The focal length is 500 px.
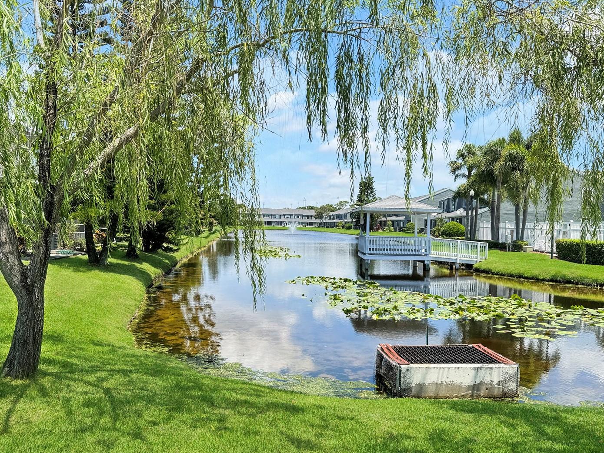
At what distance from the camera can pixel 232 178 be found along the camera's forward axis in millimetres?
5244

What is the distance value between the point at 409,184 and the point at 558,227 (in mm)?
2206

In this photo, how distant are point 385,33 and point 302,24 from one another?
0.74 metres

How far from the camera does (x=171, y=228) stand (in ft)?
75.1

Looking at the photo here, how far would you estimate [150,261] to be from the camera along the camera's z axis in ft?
74.6

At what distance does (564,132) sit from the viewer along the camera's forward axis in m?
4.60

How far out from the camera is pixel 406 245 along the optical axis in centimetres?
2589

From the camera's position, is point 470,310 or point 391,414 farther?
point 470,310

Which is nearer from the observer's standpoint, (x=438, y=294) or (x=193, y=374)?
(x=193, y=374)

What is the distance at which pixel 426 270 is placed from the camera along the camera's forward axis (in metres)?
25.5

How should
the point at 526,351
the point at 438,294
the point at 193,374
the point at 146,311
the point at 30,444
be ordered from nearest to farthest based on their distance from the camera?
1. the point at 30,444
2. the point at 193,374
3. the point at 526,351
4. the point at 146,311
5. the point at 438,294

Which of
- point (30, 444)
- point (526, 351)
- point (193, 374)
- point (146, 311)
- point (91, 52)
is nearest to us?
point (30, 444)

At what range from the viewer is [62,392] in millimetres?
5310

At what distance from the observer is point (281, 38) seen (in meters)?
4.49

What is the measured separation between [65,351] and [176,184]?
3.50 metres

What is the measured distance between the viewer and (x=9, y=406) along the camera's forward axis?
15.7 ft

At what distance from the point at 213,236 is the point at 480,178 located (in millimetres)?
31028

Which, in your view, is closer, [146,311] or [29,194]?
[29,194]

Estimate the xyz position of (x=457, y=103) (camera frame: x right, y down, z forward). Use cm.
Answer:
(147, -116, 467)

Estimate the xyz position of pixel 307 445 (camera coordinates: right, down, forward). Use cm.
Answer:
(5, 201, 452)

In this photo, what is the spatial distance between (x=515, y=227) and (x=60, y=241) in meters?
28.5

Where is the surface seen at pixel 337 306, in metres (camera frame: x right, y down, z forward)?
(1.07, 2.39, 14.83)

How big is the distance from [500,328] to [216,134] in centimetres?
953
